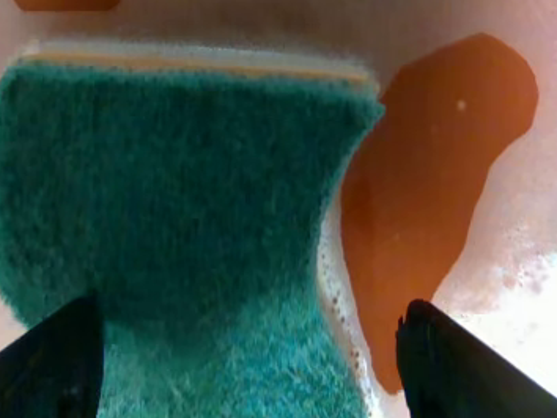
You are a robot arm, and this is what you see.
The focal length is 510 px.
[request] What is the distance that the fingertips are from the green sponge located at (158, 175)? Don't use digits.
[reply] three centimetres
